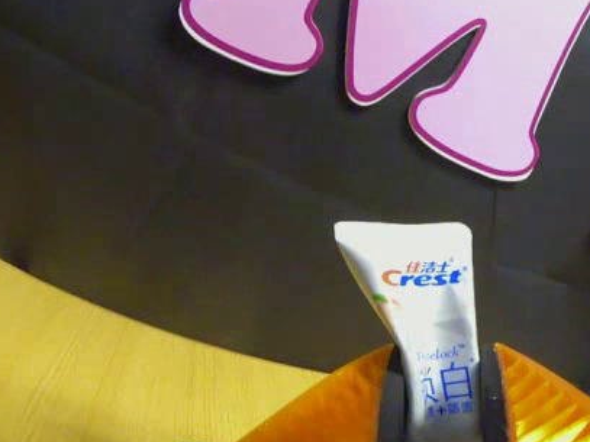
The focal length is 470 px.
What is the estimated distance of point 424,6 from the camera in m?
0.34

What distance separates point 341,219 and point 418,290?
306 mm

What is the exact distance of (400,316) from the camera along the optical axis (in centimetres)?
12.5

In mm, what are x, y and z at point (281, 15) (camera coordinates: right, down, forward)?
(-19, -181, 338)

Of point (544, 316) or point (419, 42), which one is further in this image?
point (544, 316)

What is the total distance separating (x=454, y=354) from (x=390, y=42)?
1.046ft

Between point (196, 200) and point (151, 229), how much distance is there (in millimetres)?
57

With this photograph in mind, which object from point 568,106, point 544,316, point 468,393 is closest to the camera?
point 468,393

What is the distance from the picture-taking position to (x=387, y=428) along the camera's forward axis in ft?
0.33

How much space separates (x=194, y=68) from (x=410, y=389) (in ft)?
1.05

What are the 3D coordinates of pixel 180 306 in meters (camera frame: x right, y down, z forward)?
(-0.121, 0.100, 0.464)

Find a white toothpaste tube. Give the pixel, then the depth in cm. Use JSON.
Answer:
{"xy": [425, 307], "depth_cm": 12.4}

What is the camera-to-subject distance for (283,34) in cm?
34.5

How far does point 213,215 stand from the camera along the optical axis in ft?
1.37

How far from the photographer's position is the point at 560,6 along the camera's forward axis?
1.159ft

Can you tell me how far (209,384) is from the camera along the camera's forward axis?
0.44 metres

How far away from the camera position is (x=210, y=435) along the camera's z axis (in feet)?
1.16

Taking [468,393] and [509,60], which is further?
[509,60]
